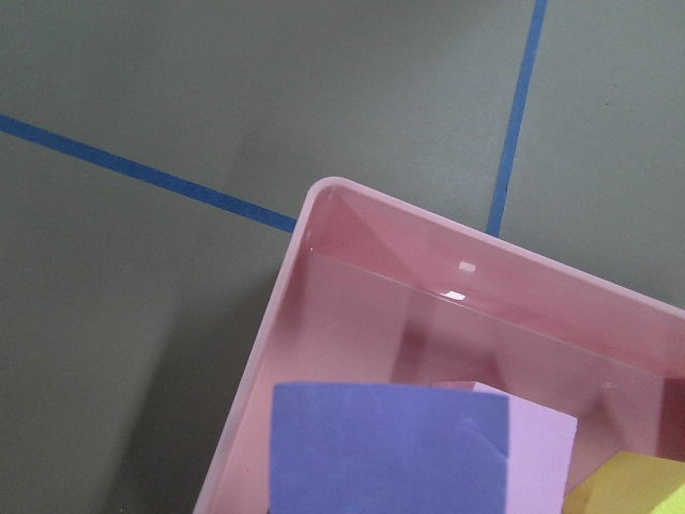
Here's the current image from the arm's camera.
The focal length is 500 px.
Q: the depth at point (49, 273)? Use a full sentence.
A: The depth of point (49, 273) is 29.5cm.
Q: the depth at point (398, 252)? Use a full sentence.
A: The depth of point (398, 252) is 28.9cm.
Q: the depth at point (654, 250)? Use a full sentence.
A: The depth of point (654, 250) is 38.3cm.
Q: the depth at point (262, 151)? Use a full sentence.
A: The depth of point (262, 151) is 33.6cm.
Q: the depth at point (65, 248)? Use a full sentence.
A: The depth of point (65, 248) is 29.9cm.
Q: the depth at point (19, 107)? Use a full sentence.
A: The depth of point (19, 107) is 31.0cm.
